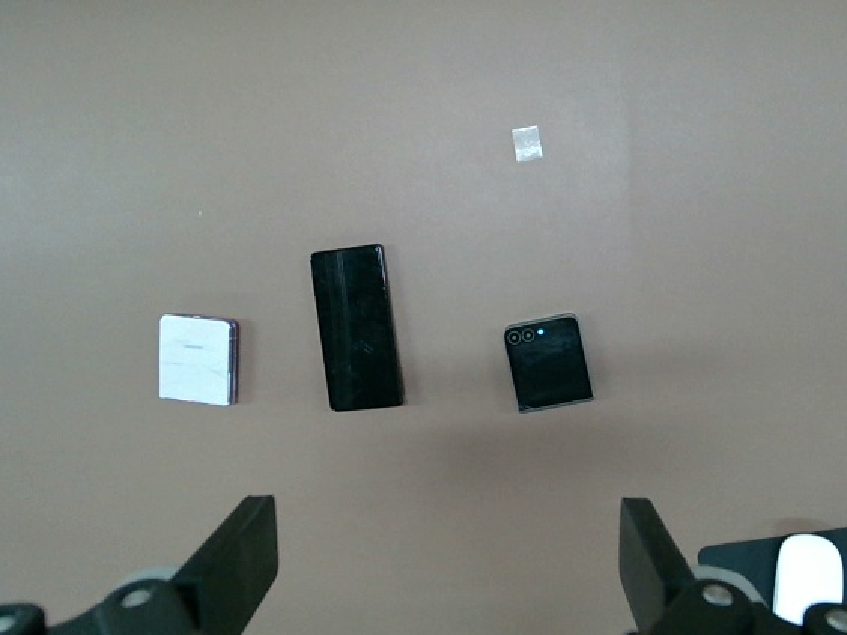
<question>In a mirror-image copy of the picture, is the slab at <357, 327> farther left than the small black phone at <549, 363>?</question>
<answer>no</answer>
<question>If a scanner moves across this frame left to right, which of the slab at <357, 327> or the small black phone at <549, 363> gets scanned earlier?</question>
<answer>the slab</answer>
